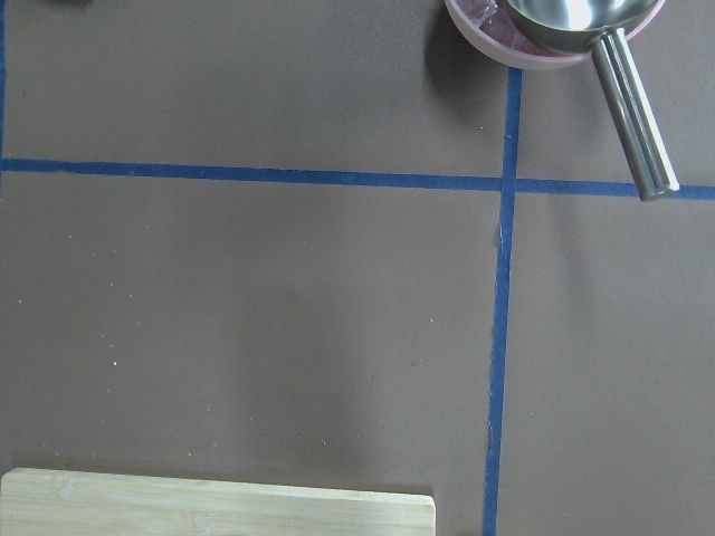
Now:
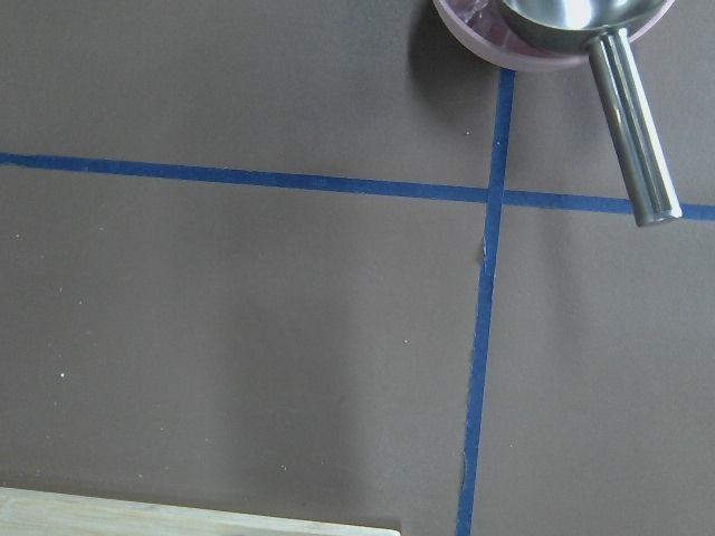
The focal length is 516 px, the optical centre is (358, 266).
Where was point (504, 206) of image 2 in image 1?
[517, 193]
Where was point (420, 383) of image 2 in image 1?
[446, 359]
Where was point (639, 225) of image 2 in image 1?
[642, 199]
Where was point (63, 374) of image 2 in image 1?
[115, 363]
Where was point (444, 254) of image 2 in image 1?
[463, 239]
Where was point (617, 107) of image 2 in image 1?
[618, 97]
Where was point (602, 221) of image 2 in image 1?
[608, 204]
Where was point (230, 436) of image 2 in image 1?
[272, 414]
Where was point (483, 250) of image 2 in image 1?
[499, 234]
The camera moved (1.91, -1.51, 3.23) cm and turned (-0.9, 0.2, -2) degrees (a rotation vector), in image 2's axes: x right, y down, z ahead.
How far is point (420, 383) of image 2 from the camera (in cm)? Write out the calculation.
Match in image 1: (446, 359)
Lens distortion: small
Corrected for the turn = (446, 359) rotated by (0.9, -0.2, 2) degrees = (441, 354)
Parallax in y = 354 - 383 = -29 px
Pixels from centre = 354 - 266 = 88 px
Depth = (focal length · move down - pixels from centre · move ahead) / parallax = (516 · (-1.51) - 88 · 3.23) / (-29) = (-779.16 - 284.24) / (-29) = -1063.4 / (-29) = 36.7 cm
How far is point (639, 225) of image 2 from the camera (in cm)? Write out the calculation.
Match in image 1: (642, 199)
Lens distortion: small
Corrected for the turn = (642, 199) rotated by (0.9, -0.2, 2) degrees = (643, 201)
Parallax in y = 201 - 225 = -24 px
Pixels from centre = 201 - 266 = -65 px
Depth = (focal length · move down - pixels from centre · move ahead) / parallax = (516 · (-1.51) - (-65) · 3.23) / (-24) = (-779.16 - (-209.95)) / (-24) = -569.21 / (-24) = 23.7 cm
